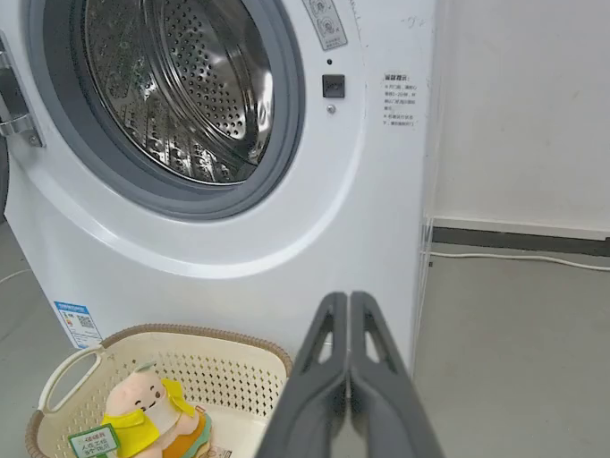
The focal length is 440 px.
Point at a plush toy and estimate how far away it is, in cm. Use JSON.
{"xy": [163, 429], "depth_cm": 55.4}
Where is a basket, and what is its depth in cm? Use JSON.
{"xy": [230, 367], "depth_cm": 65.1}
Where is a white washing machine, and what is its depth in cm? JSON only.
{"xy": [179, 186], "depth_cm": 58.1}
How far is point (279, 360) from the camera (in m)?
0.599
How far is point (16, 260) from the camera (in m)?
1.141
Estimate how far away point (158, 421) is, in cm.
55.2
